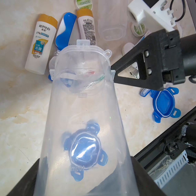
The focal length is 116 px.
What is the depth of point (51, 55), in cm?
26.9
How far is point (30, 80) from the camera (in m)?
0.253
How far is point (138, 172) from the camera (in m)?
0.076
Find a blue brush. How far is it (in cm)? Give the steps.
Location: (65, 30)
Edges: (59, 50), (70, 13)
Apparent span = √((70 − 59)² + (50 − 13)²) = 39 px
True span ≈ 9.5 cm
Depth = focal length × true span ÷ apparent span = 116 × 9.5 ÷ 39 = 28.3 cm
